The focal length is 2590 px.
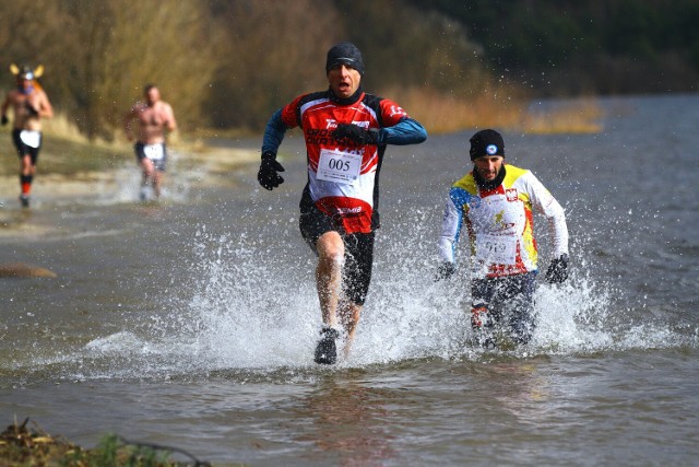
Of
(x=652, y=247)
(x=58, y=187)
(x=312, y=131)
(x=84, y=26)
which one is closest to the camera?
(x=312, y=131)

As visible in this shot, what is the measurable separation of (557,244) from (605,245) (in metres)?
12.3

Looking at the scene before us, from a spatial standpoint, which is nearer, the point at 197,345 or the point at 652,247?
the point at 197,345

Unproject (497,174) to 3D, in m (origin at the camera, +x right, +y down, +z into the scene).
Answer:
(0.97, -0.39, 17.03)

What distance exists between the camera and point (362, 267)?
1612 centimetres

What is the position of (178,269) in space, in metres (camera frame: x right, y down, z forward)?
(-1.68, 0.35, 25.51)

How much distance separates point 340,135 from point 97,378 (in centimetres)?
210

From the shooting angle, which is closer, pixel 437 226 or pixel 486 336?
pixel 486 336

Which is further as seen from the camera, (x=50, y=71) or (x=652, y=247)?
(x=50, y=71)

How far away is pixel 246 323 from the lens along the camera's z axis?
741 inches

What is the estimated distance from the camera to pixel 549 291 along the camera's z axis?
1924 centimetres

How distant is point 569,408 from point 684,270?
12.1 metres

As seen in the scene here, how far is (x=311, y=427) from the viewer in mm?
13198

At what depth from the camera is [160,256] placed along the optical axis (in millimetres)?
27410

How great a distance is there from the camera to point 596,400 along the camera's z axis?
1441 cm

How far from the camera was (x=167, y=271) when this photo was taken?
2526cm

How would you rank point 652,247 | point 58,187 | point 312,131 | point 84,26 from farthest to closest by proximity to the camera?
point 84,26 → point 58,187 → point 652,247 → point 312,131

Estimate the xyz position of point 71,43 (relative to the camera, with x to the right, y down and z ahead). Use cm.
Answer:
(-741, -506, 6910)

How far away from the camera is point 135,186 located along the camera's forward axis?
4524 cm

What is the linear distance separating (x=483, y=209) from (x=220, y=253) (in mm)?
10263

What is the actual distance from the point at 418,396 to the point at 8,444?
3.87 meters

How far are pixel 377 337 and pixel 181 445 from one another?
18.2 ft

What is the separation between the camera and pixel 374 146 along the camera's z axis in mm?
15862
